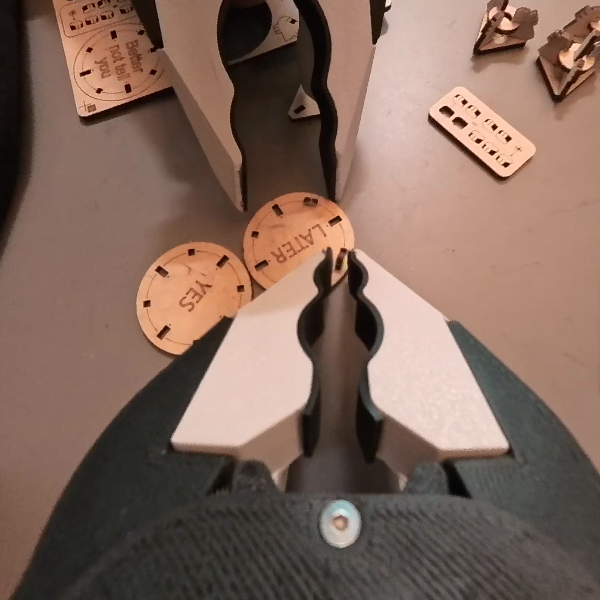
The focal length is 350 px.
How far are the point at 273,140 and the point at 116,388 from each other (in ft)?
0.456

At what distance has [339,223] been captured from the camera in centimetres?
16.3

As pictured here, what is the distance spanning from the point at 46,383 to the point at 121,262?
0.201 feet

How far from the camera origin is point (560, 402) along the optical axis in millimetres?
134

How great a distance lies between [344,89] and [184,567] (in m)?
0.152

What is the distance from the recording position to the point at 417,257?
6.16 inches

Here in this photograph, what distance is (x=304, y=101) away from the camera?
18.0 centimetres

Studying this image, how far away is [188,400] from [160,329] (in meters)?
0.097

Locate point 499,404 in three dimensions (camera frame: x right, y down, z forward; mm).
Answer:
(42, 22, 68)

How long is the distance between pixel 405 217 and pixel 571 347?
3.65 inches

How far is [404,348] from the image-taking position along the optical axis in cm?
8.3

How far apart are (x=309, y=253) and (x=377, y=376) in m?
0.095

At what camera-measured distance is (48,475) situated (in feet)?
0.532

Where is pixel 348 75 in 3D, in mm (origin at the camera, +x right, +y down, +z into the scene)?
(20, -91, 134)

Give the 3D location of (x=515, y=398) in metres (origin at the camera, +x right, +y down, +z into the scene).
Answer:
(0.046, 0.021, 0.069)

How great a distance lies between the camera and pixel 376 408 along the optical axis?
0.071 metres

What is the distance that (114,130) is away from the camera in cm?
19.6

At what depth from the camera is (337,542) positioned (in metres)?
0.051
